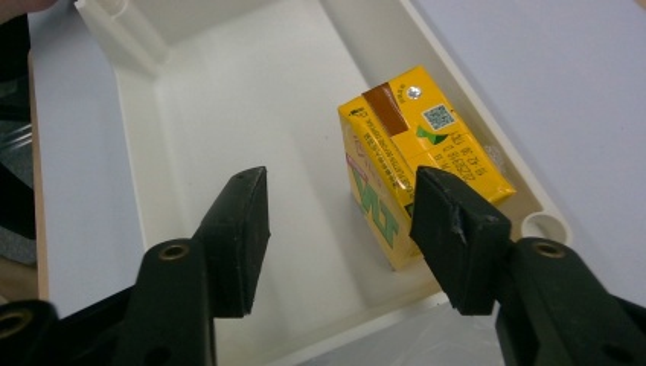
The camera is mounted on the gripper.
<question>What is the distance between the camera and the white tray at (139, 99)? Report lengths in cm. Digits only.</question>
<answer>27.1</answer>
<question>how far behind the spot at (436, 54), depth-wise, is the spot at (270, 334)? Report lengths in cm. Digits only.</question>
<answer>3.5</answer>
<question>Distance of the yellow drink carton at (412, 153) from the lens? Report lengths in cm. Digits only.</question>
<answer>12.0</answer>
<question>In this picture, how far from the camera is the spot at (284, 130)? Report lengths in cm. Digits only.</question>
<answer>25.8</answer>
<question>Give me the range from the camera to the spot at (515, 179). Report lengths in cm. Digits only.</question>
<answer>14.5</answer>
<question>Depth reading at the spot at (611, 159)? Report lengths in cm. Digits only.</question>
<answer>21.8</answer>
<question>I need to know: is the spot at (55, 78) over 20 centimeters from the camera? (Y/N)</question>
<answer>Y</answer>
<question>Please give distance of the spot at (55, 78) from the white tray at (139, 99). Report lengths in cm. Digits only.</question>
<answer>12.9</answer>
